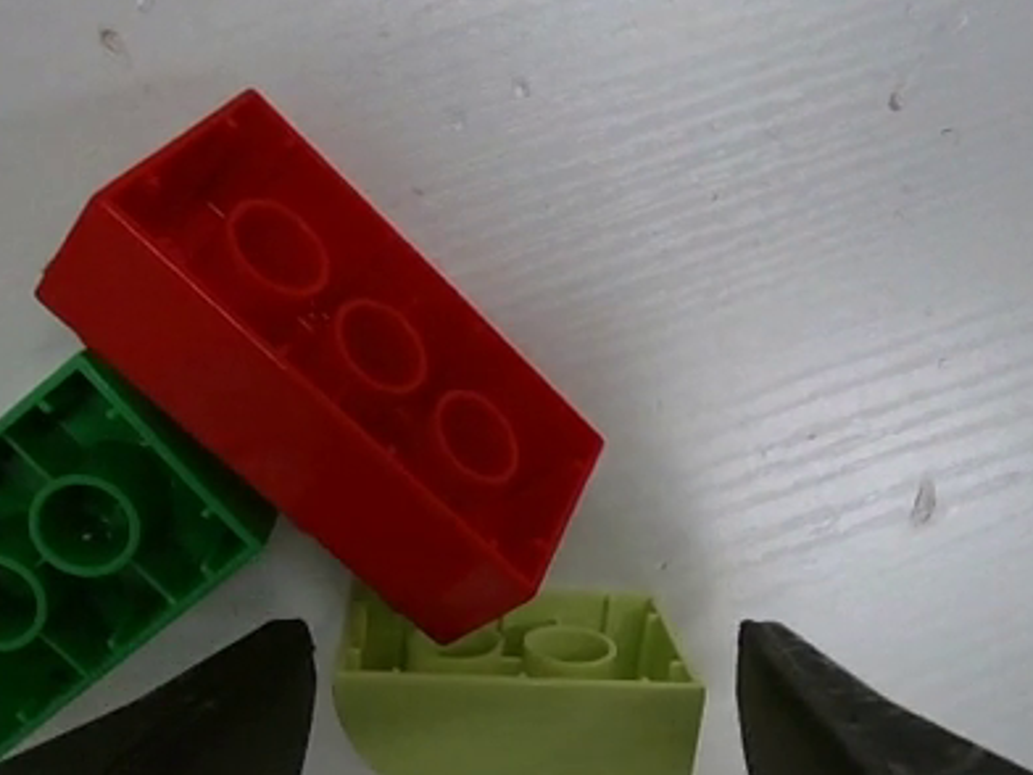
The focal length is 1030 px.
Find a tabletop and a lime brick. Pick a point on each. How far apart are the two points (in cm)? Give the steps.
Tabletop: at (1026, 280), depth ≈ 15.3 cm
Lime brick: at (520, 734), depth ≈ 13.3 cm
Offset across the image ≈ 9.8 cm
Depth offset = 15.3 - 13.3 = 2.0 cm
Distance = sqrt(offset across the image^2 + depth offset^2) = sqrt(9.8^2 + 2.0^2) = 10.0 cm
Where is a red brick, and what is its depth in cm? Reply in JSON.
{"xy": [320, 362], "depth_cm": 12.0}
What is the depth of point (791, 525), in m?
0.161
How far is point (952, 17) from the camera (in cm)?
14.0
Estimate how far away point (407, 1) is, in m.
0.132
